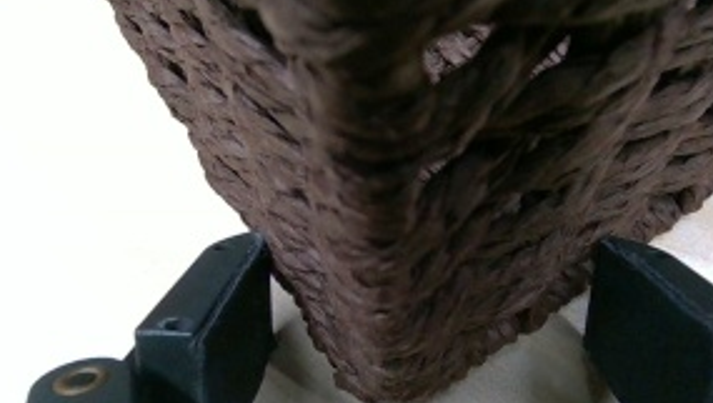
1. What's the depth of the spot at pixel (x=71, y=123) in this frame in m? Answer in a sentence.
The spot at pixel (x=71, y=123) sits 0.14 meters from the camera.
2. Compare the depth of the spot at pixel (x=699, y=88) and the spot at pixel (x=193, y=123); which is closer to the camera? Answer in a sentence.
Checking the spot at pixel (x=699, y=88) against the spot at pixel (x=193, y=123), the one with less depth is the spot at pixel (x=699, y=88).
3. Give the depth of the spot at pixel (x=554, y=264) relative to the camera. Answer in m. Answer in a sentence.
The camera sees the spot at pixel (x=554, y=264) at a depth of 0.08 meters.
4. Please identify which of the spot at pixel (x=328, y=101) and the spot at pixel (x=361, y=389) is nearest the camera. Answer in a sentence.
When the spot at pixel (x=328, y=101) and the spot at pixel (x=361, y=389) are compared by distance to the camera, the closer is the spot at pixel (x=328, y=101).
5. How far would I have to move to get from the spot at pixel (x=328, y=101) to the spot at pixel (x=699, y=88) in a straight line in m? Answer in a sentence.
The distance separating the spot at pixel (x=328, y=101) and the spot at pixel (x=699, y=88) is roughly 0.05 meters.
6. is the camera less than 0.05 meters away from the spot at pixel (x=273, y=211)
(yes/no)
No.
